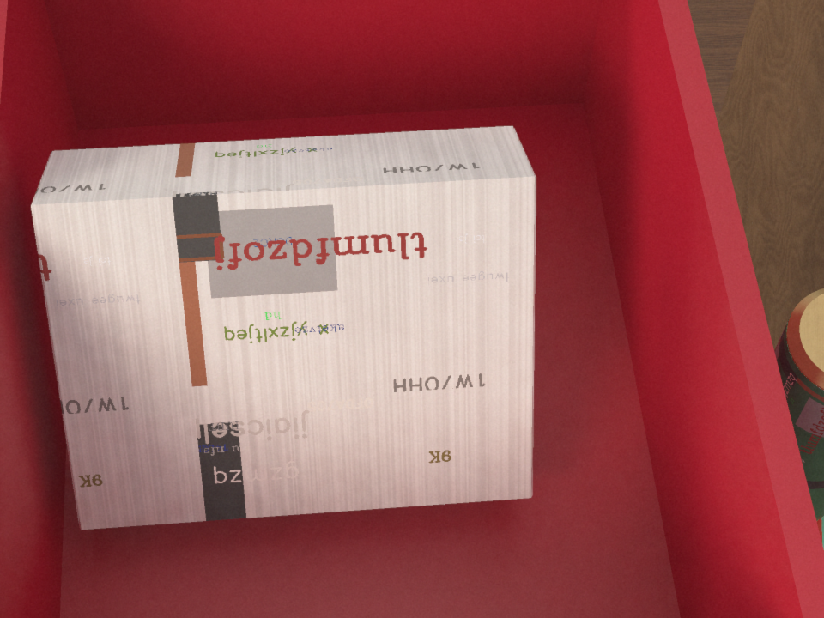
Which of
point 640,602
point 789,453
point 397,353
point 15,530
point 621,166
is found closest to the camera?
point 789,453

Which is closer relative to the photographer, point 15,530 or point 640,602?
point 15,530

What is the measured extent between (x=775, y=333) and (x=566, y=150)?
0.712 meters

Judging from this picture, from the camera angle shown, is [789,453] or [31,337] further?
[31,337]

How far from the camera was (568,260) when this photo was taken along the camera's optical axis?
2.517ft

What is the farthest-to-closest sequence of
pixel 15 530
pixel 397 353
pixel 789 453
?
pixel 397 353 → pixel 15 530 → pixel 789 453

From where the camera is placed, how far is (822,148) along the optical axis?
129.2 centimetres

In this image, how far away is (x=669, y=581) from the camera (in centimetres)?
67.6

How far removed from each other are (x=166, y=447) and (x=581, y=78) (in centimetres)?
31.8

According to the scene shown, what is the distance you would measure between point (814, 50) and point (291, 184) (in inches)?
32.61

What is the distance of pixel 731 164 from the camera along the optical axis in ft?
5.169

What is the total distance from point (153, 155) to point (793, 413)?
286mm

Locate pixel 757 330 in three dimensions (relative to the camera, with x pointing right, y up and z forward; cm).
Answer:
(12.8, -0.8, 55.2)

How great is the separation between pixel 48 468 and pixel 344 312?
15.5cm

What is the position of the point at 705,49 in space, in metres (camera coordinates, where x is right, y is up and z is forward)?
(0.400, 0.354, 2.033)

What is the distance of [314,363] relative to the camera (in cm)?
62.2

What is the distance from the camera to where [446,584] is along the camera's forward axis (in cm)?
67.3

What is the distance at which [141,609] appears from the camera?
0.663 m

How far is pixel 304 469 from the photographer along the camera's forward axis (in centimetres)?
64.5

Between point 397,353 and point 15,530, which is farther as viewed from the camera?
point 397,353

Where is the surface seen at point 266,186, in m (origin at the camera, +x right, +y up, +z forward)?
(-0.058, 0.048, 0.591)

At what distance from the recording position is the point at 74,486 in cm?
63.9

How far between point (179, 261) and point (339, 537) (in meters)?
0.163
